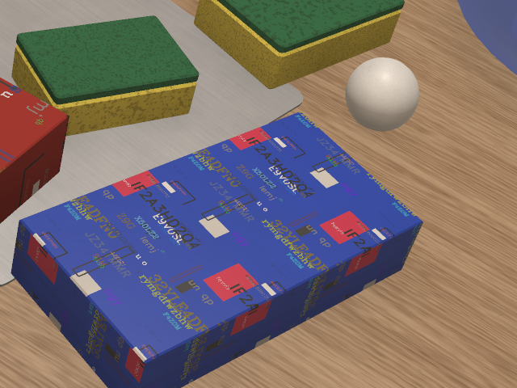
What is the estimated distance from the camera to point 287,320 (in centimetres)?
58.1

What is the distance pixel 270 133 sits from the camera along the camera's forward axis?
63.8cm

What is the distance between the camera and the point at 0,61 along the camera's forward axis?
68.6 cm

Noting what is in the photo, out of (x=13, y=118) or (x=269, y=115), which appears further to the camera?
(x=269, y=115)

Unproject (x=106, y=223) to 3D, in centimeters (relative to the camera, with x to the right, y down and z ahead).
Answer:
(-6.9, 1.3, 56.2)

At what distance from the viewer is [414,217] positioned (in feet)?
2.023

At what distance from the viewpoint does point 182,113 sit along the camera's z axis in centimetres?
68.7

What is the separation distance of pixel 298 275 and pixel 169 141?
5.52 inches

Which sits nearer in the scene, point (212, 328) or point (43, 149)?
point (212, 328)

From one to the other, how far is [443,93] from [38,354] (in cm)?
33.7

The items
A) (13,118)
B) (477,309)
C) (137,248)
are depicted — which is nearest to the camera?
(137,248)

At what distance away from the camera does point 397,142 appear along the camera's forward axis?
72.2cm

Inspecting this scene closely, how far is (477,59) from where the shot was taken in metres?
0.809

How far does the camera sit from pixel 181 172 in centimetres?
59.9

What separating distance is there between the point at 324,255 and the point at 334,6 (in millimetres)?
221

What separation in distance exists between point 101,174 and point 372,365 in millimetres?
172

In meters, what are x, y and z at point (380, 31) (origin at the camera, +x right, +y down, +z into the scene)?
(0.077, -0.102, 0.774)
